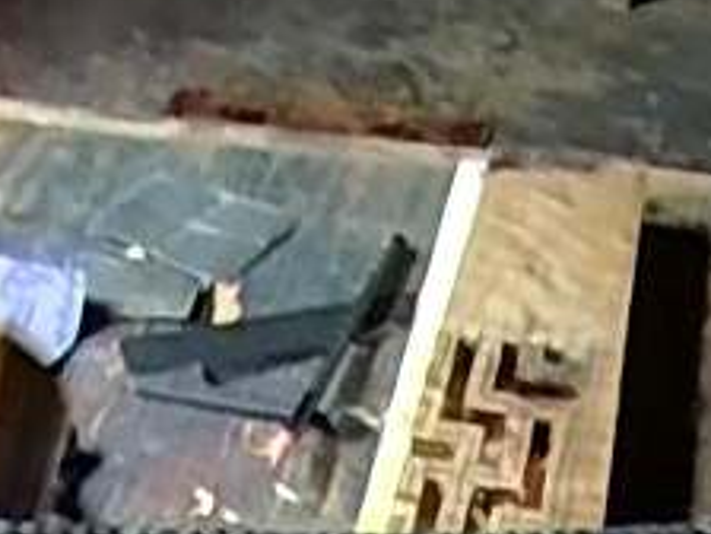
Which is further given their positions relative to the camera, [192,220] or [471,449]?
[192,220]

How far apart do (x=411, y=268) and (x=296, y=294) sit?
51 millimetres

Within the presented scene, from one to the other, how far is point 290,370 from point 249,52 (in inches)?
50.27

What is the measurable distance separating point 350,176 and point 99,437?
0.633 ft

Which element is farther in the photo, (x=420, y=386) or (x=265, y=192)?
(x=265, y=192)

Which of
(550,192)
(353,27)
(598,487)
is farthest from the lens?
(353,27)

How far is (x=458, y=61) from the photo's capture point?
193.7cm

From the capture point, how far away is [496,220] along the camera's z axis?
2.436ft

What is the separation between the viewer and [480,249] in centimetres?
72.6

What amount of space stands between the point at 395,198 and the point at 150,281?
11.8cm

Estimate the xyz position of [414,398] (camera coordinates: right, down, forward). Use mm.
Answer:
(21, 47, 651)

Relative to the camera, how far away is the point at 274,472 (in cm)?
66.8

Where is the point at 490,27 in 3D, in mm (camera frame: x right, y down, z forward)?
(144, -254, 1960)

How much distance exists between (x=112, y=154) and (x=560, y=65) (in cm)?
109.4

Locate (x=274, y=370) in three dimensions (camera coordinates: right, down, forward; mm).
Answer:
(-31, 40, 715)

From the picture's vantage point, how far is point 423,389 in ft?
2.14

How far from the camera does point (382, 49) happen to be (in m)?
1.96

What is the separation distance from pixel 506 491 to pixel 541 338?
3.34 inches

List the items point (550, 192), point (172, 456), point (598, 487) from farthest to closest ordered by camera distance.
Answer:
point (550, 192) > point (172, 456) > point (598, 487)

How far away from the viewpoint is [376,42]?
77.59 inches

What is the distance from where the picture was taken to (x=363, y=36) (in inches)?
77.80

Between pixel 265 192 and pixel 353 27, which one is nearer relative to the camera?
pixel 265 192

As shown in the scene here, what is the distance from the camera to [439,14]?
1971mm
